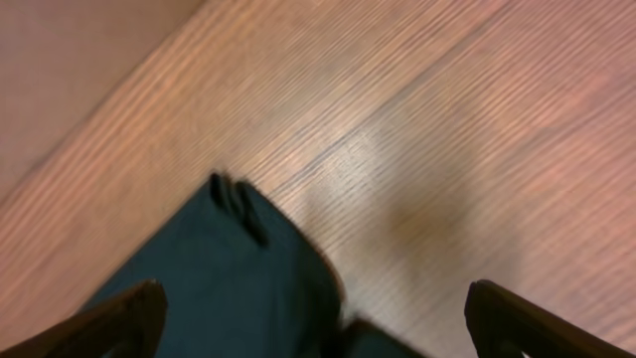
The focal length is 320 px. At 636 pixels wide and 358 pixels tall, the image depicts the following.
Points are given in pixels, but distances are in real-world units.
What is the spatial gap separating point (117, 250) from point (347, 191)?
0.210m

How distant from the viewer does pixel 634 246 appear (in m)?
0.206

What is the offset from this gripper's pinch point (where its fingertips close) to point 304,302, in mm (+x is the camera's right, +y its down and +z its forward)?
(-8, 61, 151)

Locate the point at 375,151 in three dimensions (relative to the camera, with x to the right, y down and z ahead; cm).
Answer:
(4.5, -1.9, 24.1)

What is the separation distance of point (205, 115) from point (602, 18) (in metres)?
0.296

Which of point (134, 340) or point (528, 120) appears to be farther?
point (528, 120)

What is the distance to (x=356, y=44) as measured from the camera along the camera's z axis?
248 mm

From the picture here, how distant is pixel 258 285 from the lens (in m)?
0.254

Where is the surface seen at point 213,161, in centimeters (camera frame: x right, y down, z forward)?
(-8.5, -1.3, 26.8)

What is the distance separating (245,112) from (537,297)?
25.1 cm

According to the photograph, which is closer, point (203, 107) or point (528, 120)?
point (528, 120)

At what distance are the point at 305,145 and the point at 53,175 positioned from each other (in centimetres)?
24.6

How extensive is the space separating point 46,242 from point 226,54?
244 millimetres

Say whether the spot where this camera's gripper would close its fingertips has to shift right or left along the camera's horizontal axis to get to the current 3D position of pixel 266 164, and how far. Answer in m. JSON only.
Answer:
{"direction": "left", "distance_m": 0.038}

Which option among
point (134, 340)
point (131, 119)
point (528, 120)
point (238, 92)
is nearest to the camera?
point (134, 340)

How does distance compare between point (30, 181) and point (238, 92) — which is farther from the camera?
point (30, 181)

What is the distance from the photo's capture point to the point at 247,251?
25.8 cm

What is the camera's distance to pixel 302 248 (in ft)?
0.814

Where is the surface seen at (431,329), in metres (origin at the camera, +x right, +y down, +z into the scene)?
(0.083, 0.108, 0.228)

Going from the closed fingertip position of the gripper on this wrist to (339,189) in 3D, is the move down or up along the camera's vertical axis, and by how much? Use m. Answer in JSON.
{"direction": "up", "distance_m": 0.026}

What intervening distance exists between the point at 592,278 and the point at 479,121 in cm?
12.6

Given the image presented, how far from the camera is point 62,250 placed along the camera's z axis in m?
0.296

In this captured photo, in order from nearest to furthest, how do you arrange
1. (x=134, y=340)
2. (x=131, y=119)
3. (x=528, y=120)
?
1. (x=134, y=340)
2. (x=528, y=120)
3. (x=131, y=119)

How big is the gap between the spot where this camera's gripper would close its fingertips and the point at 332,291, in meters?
0.157

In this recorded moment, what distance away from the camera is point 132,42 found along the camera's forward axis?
0.263 meters

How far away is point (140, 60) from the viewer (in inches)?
11.15

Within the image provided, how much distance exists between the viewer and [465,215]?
0.227 meters
